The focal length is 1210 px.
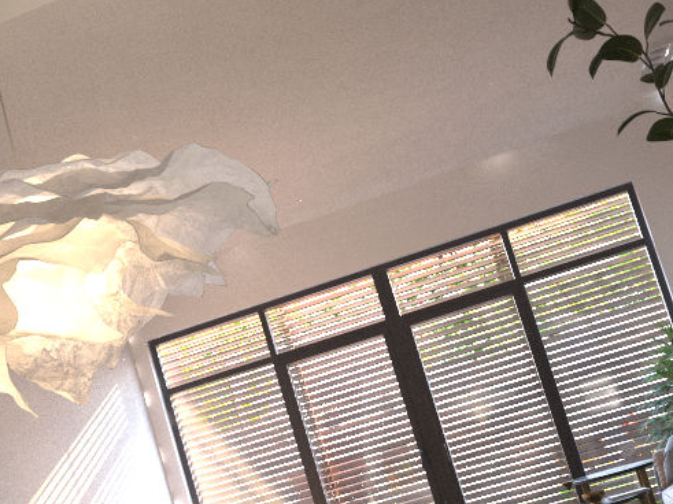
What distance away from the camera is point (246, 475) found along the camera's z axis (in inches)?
437

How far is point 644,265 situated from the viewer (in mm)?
10756

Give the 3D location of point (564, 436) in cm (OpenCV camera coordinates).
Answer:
(194, 159, 1060)

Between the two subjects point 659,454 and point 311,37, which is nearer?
point 311,37

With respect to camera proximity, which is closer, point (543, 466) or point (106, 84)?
point (106, 84)

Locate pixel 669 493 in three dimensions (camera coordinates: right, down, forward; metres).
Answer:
(2.32, 1.70, 8.68)

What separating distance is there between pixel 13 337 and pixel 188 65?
159 inches

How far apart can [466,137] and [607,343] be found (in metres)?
2.37

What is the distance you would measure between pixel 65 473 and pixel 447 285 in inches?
156

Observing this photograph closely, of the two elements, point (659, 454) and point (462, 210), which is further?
point (462, 210)

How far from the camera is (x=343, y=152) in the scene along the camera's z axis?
8.98m

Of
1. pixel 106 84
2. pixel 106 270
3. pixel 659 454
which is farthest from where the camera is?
pixel 659 454

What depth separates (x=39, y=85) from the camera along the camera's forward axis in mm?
5977

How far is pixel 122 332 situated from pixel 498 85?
6.15m

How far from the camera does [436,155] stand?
32.6ft

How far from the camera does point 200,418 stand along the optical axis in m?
11.3

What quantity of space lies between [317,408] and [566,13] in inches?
189

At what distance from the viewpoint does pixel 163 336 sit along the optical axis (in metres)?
11.3

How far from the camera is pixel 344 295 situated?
440 inches

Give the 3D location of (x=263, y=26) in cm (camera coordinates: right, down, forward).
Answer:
(-37, -113, 619)

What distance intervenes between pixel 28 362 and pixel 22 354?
0.06m

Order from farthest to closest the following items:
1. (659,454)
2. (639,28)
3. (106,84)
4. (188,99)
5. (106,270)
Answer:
(659,454) > (639,28) > (188,99) > (106,84) > (106,270)

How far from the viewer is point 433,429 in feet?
35.4
